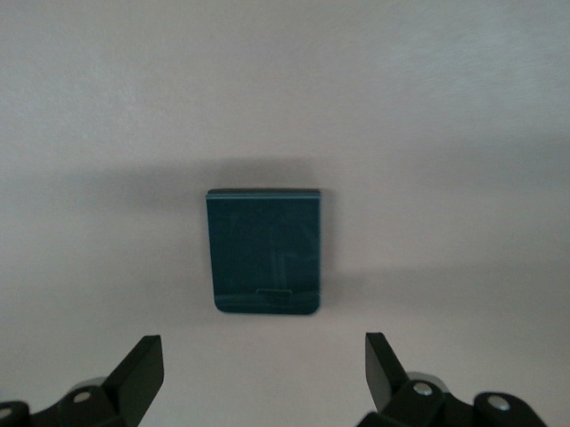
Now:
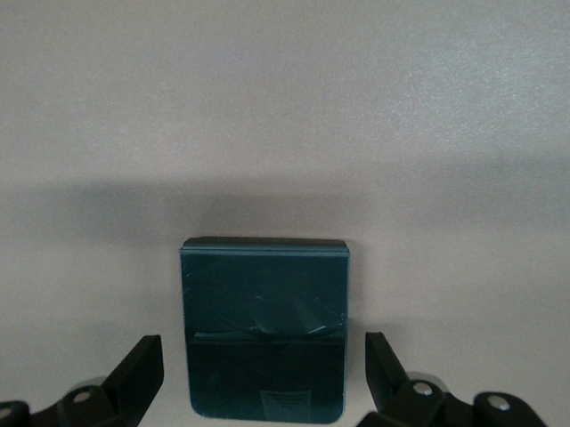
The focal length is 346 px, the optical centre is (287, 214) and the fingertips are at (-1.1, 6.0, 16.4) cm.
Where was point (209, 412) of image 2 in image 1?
[229, 309]
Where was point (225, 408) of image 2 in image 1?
[239, 307]
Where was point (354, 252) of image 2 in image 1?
[326, 198]
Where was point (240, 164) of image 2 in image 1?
[245, 136]
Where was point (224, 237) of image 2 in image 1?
[235, 188]
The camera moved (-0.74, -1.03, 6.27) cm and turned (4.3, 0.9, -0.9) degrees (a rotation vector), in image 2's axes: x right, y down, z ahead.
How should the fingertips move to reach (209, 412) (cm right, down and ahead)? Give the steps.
Same point in image 1: (229, 309)
Lens distortion: small
Without the rotation = (229, 309) rotated by (-4.3, -0.9, 0.9) degrees = (220, 337)
Parallax in y = 337 − 412 = -75 px
Pixels from centre = 337 − 214 = 123 px
Depth = (focal length × move down − pixels from centre × move ahead) / parallax = (346 × (-1.03) − 123 × 6.27) / (-75) = (-356.38 − 771.21) / (-75) = -1127.59 / (-75) = 15.0 cm
Right of the camera = (x − centre x) × depth / focal length = (209 − 287) × 15.0 / 346 = -3.4 cm
Down from the camera = (y − centre y) × depth / focal length = (412 − 214) × 15.0 / 346 = 8.6 cm
From the fingertips = (right, down, depth) − fingertips = (-3.4, 8.6, 15.0) − (-1.1, 6.0, 16.4) = (-2.3, 2.6, -1.4) cm
Between the fingers? no
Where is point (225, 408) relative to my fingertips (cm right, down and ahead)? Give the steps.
Same point in image 1: (239, 307)
Lens distortion: small
Without the rotation = (239, 307) rotated by (-4.3, -0.9, 0.9) degrees = (231, 335)
Parallax in y = 335 − 408 = -73 px
Pixels from centre = 335 − 214 = 121 px
Depth = (focal length × move down − pixels from centre × move ahead) / parallax = (346 × (-1.03) − 121 × 6.27) / (-73) = (-356.38 − 758.67) / (-73) = -1115.05 / (-73) = 15.3 cm
Right of the camera = (x − centre x) × depth / focal length = (225 − 287) × 15.3 / 346 = -2.7 cm
Down from the camera = (y − centre y) × depth / focal length = (408 − 214) × 15.3 / 346 = 8.6 cm
From the fingertips = (right, down, depth) − fingertips = (-2.7, 8.6, 15.3) − (-1.1, 6.0, 16.4) = (-1.6, 2.6, -1.1) cm
Between the fingers? no
